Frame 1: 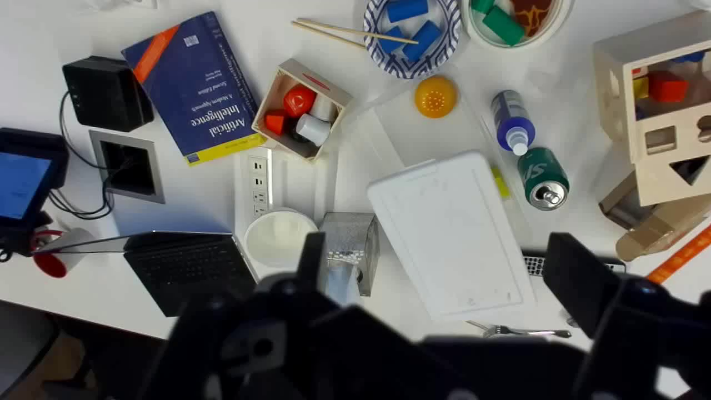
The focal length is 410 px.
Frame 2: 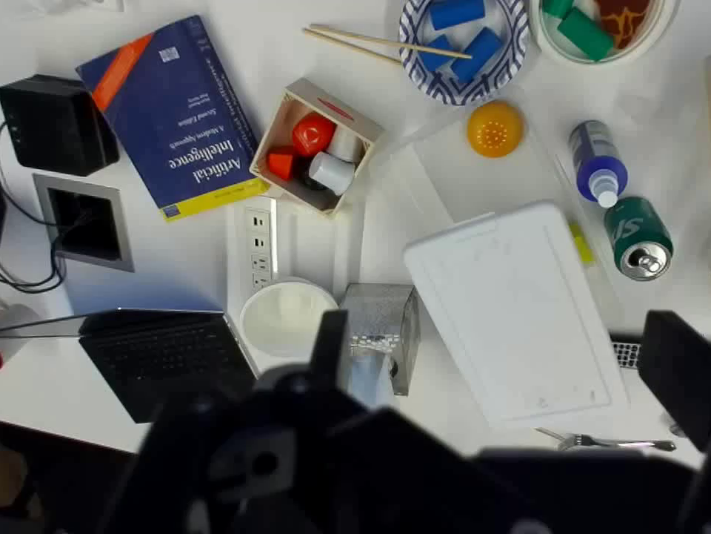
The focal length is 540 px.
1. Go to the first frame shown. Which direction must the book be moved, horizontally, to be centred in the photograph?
Right.
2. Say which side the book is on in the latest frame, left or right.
Left.
